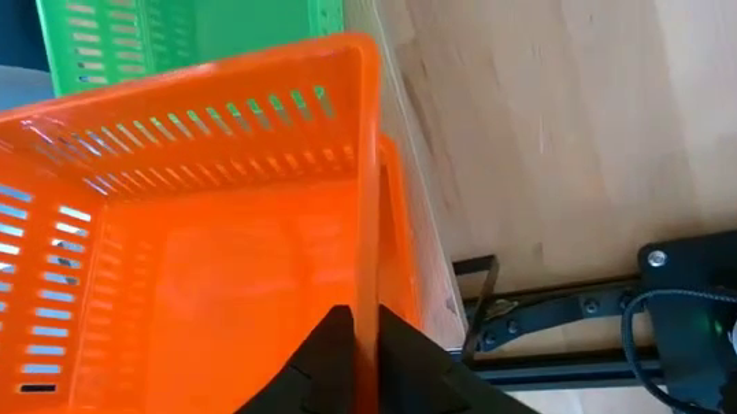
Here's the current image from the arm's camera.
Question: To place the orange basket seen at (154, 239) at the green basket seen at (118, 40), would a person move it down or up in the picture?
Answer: up

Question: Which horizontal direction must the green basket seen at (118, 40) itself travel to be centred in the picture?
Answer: right

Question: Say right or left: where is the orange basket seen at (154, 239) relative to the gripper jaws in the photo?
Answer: left

